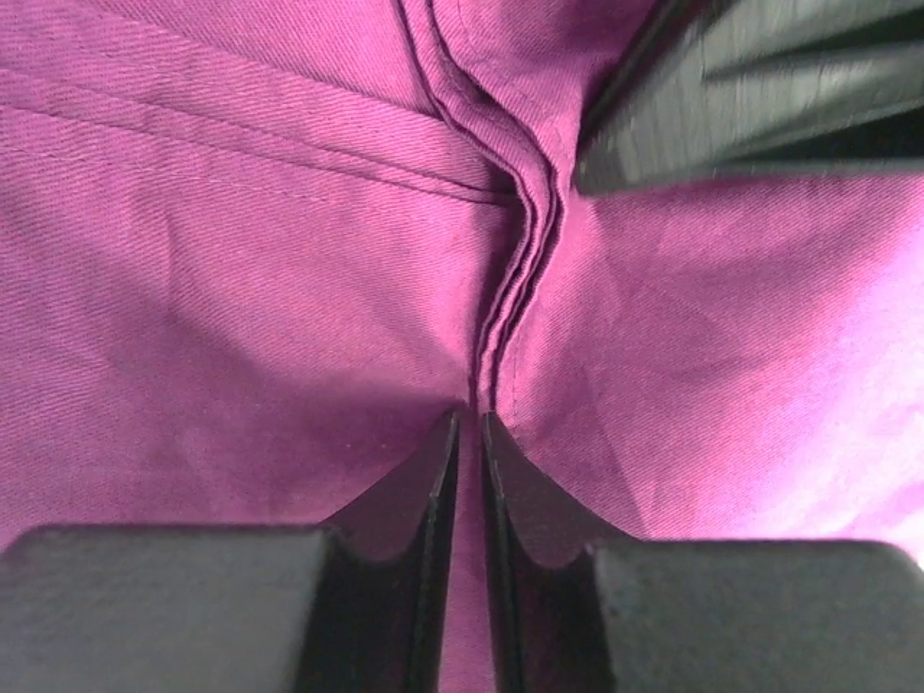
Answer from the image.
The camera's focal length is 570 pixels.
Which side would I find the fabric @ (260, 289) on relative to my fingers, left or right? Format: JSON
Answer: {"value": "left"}
